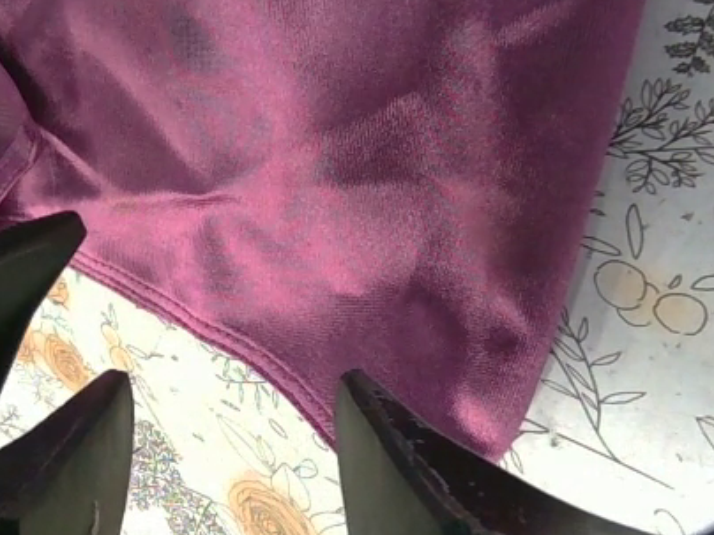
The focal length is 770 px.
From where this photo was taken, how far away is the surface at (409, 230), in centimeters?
15.8 cm.
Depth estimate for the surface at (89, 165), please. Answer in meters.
0.209 m.
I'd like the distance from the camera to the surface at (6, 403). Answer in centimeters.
34.5 cm.
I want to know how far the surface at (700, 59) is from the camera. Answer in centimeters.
12.1 cm.
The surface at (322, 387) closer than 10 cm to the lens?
Nope.
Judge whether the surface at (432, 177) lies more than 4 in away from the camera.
Yep.
